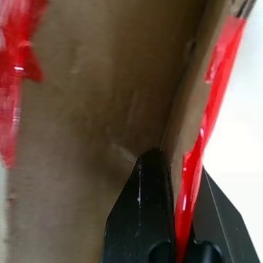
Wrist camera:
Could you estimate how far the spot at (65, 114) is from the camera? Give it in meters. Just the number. 0.078
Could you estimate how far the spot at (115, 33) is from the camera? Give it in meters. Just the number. 0.073
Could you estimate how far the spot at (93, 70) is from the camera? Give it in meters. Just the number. 0.075
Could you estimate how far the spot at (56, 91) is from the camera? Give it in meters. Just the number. 0.072
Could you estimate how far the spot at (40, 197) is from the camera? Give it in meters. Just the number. 0.081
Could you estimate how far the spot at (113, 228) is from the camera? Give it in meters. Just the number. 0.061
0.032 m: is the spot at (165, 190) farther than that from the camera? Yep.
